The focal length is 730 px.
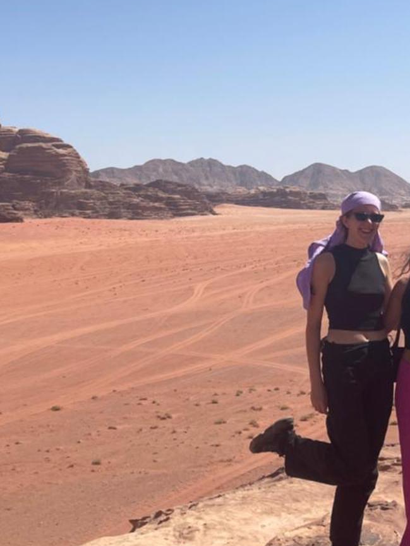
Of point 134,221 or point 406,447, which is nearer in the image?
point 406,447

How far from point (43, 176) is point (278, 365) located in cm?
5779

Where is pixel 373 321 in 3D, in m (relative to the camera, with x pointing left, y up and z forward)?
(-0.86, -0.24, 3.78)

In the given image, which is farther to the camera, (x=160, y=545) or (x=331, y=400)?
(x=160, y=545)

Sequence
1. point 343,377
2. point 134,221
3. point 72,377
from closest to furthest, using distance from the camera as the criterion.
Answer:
point 343,377
point 72,377
point 134,221

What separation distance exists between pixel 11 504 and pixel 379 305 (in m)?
5.91

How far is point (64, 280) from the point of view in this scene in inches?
1050

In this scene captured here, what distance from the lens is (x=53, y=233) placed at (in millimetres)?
47247

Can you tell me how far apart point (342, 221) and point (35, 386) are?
1021 centimetres

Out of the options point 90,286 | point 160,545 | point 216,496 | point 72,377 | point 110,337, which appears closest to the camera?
point 160,545

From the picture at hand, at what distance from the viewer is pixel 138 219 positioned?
207 ft

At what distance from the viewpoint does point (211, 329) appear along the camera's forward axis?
17.6m

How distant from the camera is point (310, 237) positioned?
4675cm

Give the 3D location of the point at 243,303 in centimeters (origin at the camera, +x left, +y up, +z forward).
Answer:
(-111, -80, 2106)

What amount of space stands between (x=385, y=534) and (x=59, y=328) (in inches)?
557

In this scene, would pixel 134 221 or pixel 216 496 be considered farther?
pixel 134 221

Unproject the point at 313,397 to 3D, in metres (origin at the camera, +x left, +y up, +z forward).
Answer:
(-0.57, -0.64, 3.97)

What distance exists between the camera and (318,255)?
387 cm

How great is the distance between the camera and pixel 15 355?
608 inches

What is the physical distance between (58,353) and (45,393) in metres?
2.89

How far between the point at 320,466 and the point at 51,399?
9.10m

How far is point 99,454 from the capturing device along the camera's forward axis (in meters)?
9.72

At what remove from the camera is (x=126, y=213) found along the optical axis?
211 ft
